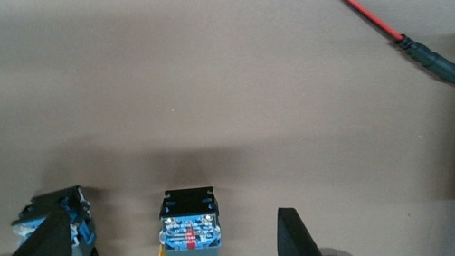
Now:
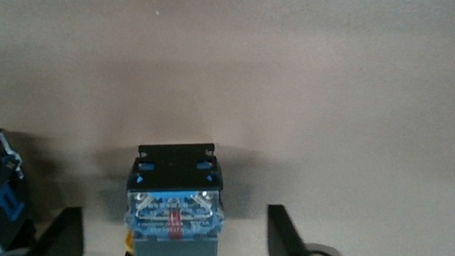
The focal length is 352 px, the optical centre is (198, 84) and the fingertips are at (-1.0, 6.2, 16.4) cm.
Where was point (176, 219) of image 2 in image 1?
[191, 235]
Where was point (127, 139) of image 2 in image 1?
[157, 188]
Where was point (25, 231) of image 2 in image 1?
[94, 254]
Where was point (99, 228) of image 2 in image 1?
[140, 251]
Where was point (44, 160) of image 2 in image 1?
[105, 205]
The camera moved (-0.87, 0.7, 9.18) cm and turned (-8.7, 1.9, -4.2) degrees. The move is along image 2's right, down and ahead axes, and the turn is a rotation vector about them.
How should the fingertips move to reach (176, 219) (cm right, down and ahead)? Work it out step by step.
Match in image 1: (191, 235)
Lens distortion: small
Corrected for the turn = (191, 235) rotated by (8.7, -1.9, 4.2) degrees = (171, 174)
Disparity in y = 174 - 219 = -45 px
Pixels from centre = 174 - 84 = 90 px
Depth = (focal length * move down - pixels from centre * move ahead) / disparity = (352 * 0.7 - 90 * 9.18) / (-45) = (246.4 - 826.2) / (-45) = -579.8 / (-45) = 12.9 cm
Right of the camera = (x - centre x) * depth / focal length = (176 - 198) * 12.9 / 352 = -0.8 cm
Down from the camera = (y - centre y) * depth / focal length = (219 - 84) * 12.9 / 352 = 4.9 cm
From the fingertips = (right, down, depth) - fingertips = (-0.8, 4.9, 12.9) - (-1.0, 6.2, 16.4) = (0.2, -1.3, -3.5) cm
Between the fingers? maybe
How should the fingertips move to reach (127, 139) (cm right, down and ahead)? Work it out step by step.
Match in image 1: (157, 188)
Lens distortion: small
Corrected for the turn = (157, 188) rotated by (8.7, -1.9, 4.2) degrees = (141, 129)
Disparity in x = 141 - 127 = 14 px
Pixels from centre = 141 - 198 = -57 px
Depth = (focal length * move right - pixels from centre * move ahead) / disparity = (352 * (-0.87) - (-57) * 9.18) / 14 = (-306.24 - (-523.26)) / 14 = 217.02 / 14 = 15.5 cm
Right of the camera = (x - centre x) * depth / focal length = (127 - 198) * 15.5 / 352 = -3.1 cm
Down from the camera = (y - centre y) * depth / focal length = (139 - 84) * 15.5 / 352 = 2.4 cm
From the fingertips = (right, down, depth) - fingertips = (-3.1, 2.4, 15.5) - (-1.0, 6.2, 16.4) = (-2.1, -3.8, -0.9) cm
Between the fingers? no
